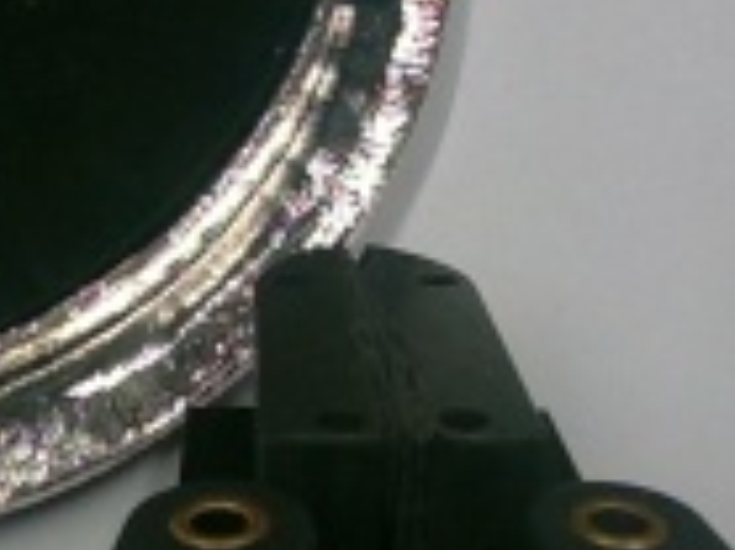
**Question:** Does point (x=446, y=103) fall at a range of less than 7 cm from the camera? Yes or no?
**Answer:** No

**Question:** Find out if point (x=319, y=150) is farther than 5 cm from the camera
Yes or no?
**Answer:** Yes

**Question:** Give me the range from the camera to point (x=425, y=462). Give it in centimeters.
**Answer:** 8 cm

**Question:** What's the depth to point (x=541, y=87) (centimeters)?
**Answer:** 14 cm

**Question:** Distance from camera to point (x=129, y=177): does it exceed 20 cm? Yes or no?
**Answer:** No

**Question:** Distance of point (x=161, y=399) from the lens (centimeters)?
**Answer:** 11 cm

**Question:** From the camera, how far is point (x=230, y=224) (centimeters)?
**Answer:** 12 cm

